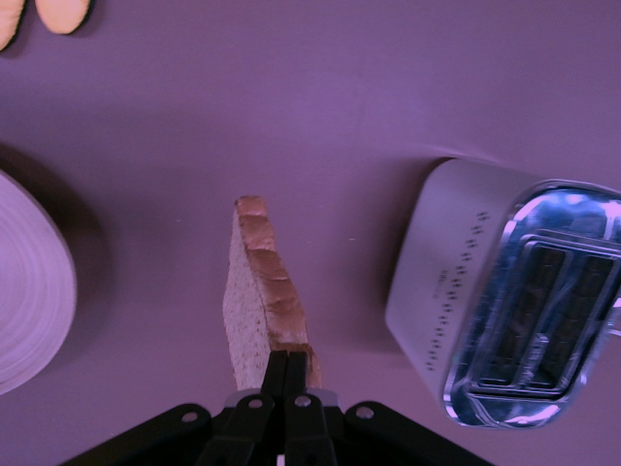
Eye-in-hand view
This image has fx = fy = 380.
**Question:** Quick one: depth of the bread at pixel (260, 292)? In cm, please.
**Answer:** around 17.2 cm

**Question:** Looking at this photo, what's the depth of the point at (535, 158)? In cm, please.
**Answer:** around 48.1 cm

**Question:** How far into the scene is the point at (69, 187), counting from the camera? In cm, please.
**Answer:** around 40.2 cm

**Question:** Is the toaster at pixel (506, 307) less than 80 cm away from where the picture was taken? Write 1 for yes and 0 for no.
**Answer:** 1

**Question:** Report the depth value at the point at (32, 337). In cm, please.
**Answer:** around 41.6 cm

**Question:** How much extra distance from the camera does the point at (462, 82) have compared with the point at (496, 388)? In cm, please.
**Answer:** around 8.3 cm

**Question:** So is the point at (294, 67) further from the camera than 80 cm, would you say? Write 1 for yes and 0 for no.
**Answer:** 0

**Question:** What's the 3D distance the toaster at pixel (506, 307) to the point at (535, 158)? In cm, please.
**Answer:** around 25.5 cm

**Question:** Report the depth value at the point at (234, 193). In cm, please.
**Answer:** around 43.2 cm

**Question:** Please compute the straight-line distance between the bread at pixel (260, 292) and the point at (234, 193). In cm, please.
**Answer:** around 27.8 cm

